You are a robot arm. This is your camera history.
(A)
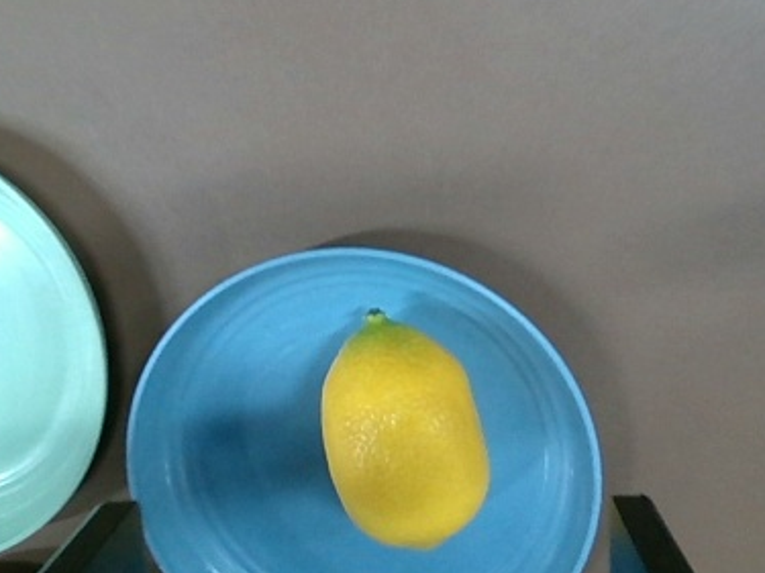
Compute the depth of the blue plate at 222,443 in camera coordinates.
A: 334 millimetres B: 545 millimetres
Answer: A
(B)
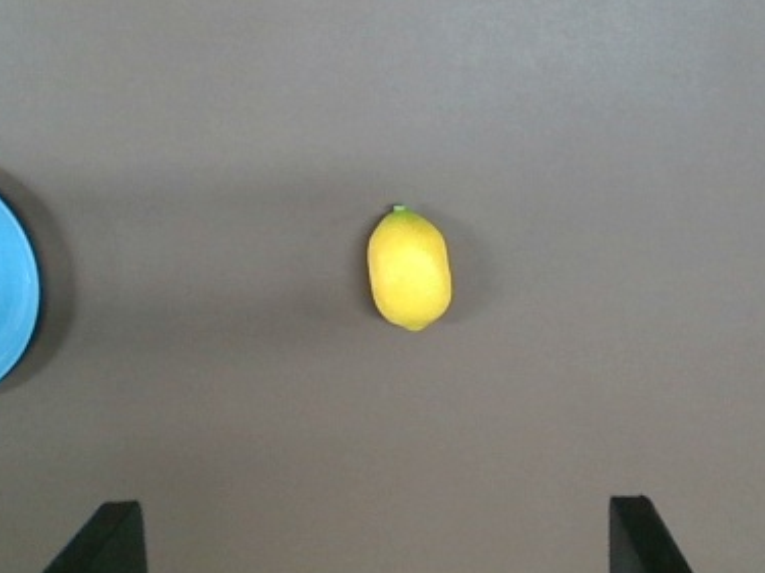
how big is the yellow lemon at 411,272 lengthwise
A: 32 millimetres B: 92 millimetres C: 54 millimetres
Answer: B
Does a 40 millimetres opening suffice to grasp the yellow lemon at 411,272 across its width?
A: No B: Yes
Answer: A
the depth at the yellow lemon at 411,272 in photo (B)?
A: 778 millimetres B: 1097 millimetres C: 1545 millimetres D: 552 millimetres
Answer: D
